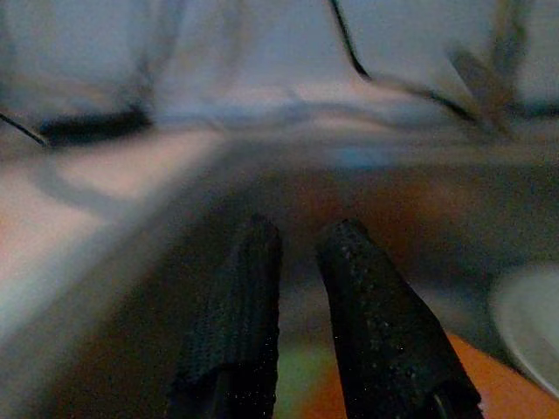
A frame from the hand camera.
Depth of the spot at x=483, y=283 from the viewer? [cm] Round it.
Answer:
about 35 cm
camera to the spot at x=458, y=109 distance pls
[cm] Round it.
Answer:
about 35 cm
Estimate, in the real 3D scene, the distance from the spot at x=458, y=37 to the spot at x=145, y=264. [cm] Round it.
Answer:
about 35 cm
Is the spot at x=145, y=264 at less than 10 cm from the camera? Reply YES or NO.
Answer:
NO
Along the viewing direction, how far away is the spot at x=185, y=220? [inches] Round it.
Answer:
about 10 in
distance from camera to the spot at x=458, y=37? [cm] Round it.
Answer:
about 33 cm
